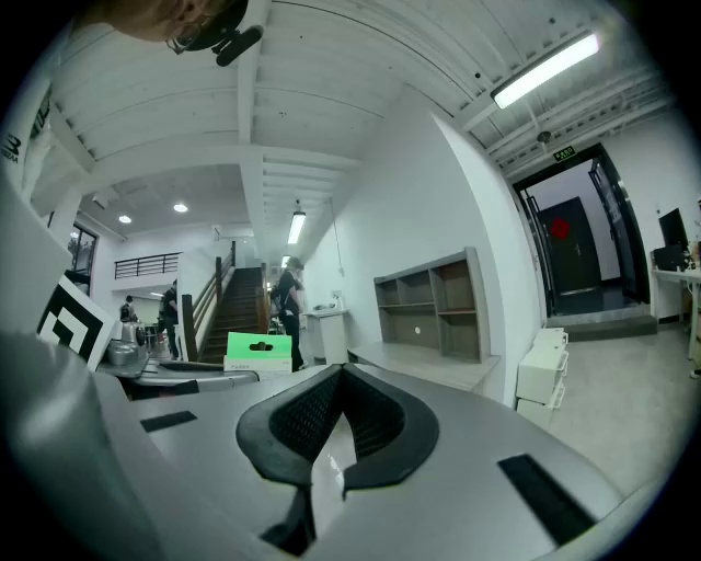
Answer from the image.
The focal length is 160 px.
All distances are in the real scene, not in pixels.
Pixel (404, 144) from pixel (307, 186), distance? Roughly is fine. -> 1.6m
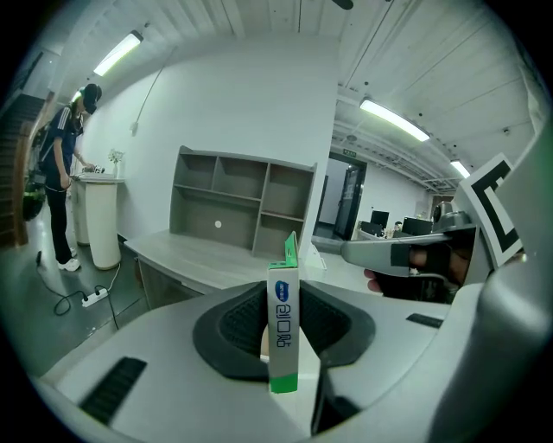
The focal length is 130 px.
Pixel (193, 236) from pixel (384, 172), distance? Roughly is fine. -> 4.8m
